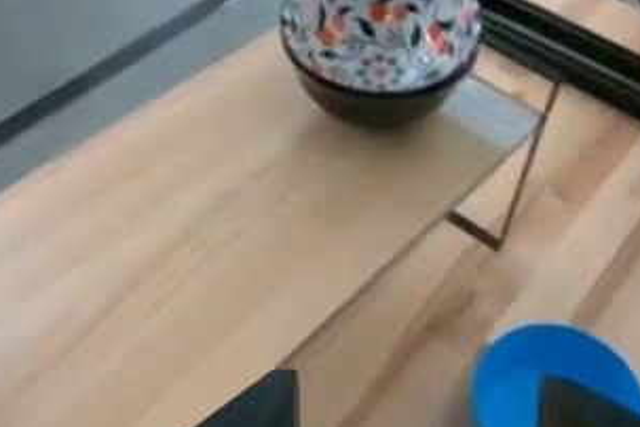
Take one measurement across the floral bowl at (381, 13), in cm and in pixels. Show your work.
Physical size ≈ 11.7 cm
Opposite edges: (281, 36), (478, 36)
Size in pixels = 478 − 281 = 197 px
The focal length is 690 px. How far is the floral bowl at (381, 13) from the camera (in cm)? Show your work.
Depth = focal length × physical size / size in pixels = 690 × 11.7 / 197 = 41.0 cm
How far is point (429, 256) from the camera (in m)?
0.578
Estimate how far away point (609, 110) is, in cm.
70.0
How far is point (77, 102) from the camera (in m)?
1.923
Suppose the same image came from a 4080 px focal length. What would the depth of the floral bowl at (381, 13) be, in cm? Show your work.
Depth = focal length × physical size / size in pixels = 4080 × 11.7 / 197 = 242.3 cm
